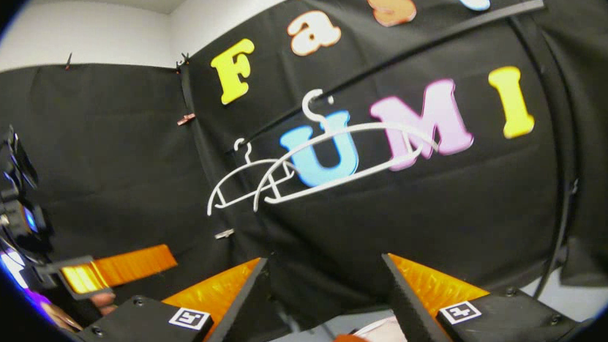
the point at (199, 56) depth from viewpoint - 108 centimeters.
the point at (205, 256)-the point at (162, 239) closer to camera - The point at (162, 239).
the point at (294, 231) or the point at (299, 118) farther away - The point at (294, 231).
straight-line distance the point at (299, 118) to the point at (294, 231) - 61 centimeters.
the point at (333, 278) depth - 116 centimeters.
